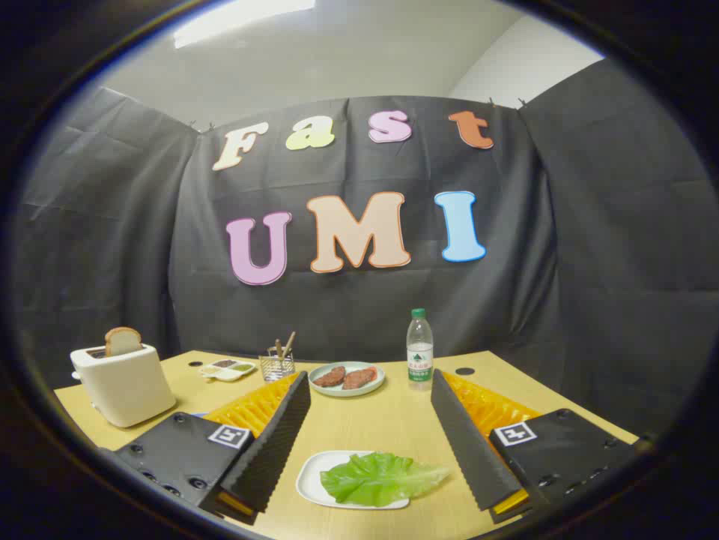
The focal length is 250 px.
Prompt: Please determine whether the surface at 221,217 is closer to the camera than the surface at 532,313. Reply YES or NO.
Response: NO.

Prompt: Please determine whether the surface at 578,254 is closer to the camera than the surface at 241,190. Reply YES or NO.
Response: YES.

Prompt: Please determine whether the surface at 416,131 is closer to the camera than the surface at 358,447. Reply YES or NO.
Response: NO.

